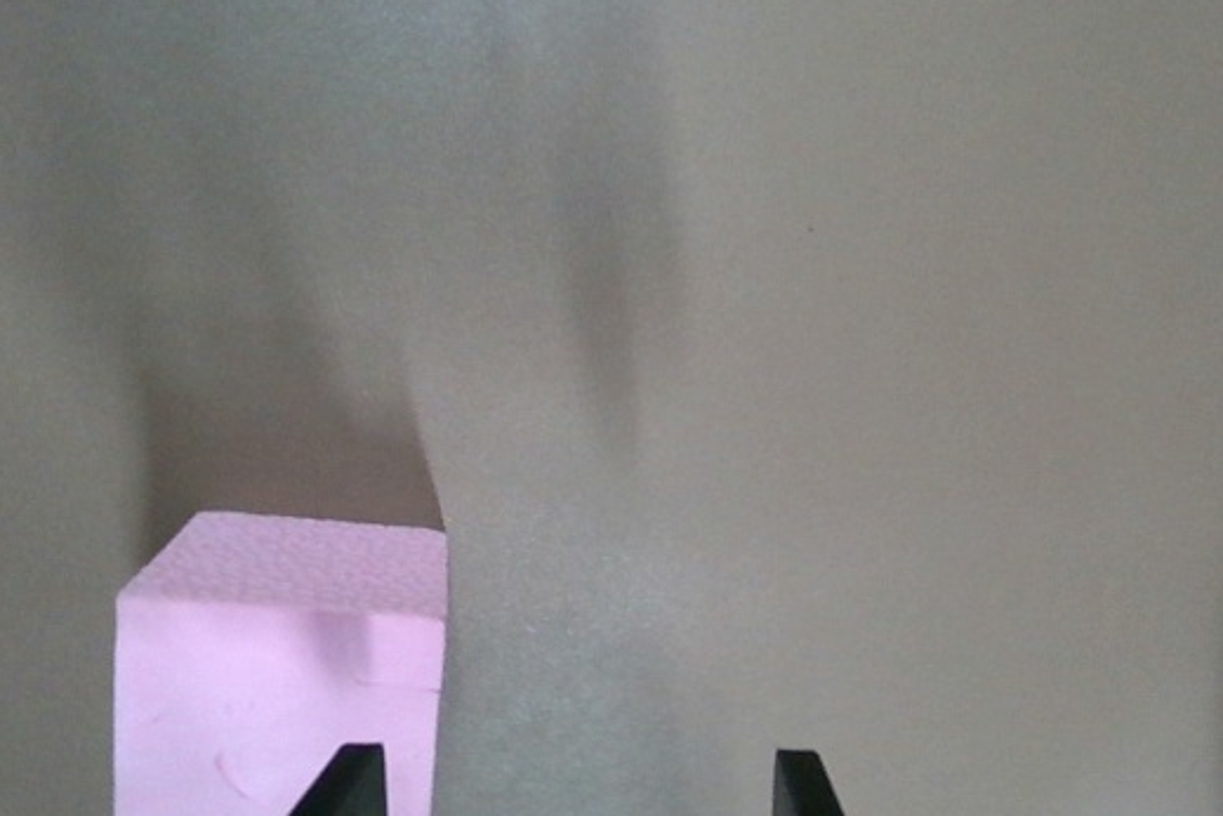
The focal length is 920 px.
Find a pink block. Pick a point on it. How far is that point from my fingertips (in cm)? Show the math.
Where the fingertips would meet: pixel (579, 815), depth ≈ 16.4 cm
Pink block: pixel (281, 642), depth ≈ 17.7 cm
Forward = object depth − fingertip depth = 17.7 − 16.4 = 1.3 cm
Right of the fingertips ≈ -5.9 cm
Down from the fingertips ≈ -2.9 cm
Straight-line distance = √(forward² + right² + down²) = √(1.3² + (-5.9)² + (-2.9)²) = 6.7 cm
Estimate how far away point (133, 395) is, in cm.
21.3
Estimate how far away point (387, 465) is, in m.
0.230
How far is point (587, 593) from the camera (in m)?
0.249
